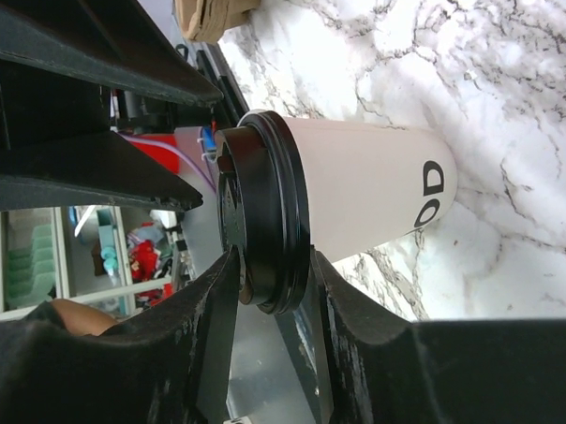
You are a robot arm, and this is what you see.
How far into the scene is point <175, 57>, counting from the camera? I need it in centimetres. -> approximately 15.2 centimetres
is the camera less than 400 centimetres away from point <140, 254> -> yes
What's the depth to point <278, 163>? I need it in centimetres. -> approximately 14.3 centimetres
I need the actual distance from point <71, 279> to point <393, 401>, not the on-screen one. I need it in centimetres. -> approximately 244.4 centimetres
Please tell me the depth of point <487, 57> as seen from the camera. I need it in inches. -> approximately 7.2 inches
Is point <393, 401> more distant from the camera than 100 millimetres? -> no
